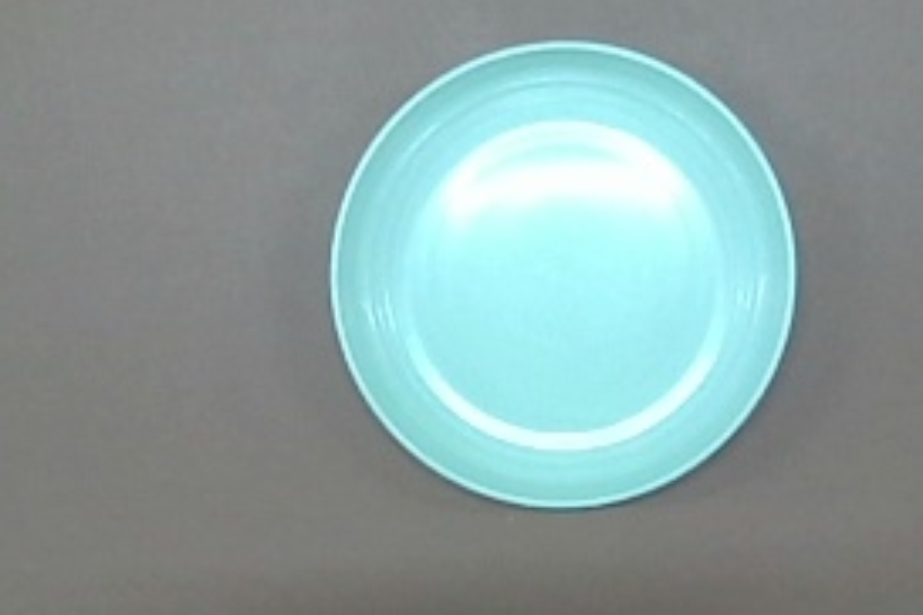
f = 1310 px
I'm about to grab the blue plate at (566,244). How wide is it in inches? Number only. 7.7
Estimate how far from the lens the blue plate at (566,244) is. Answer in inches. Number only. 22.5
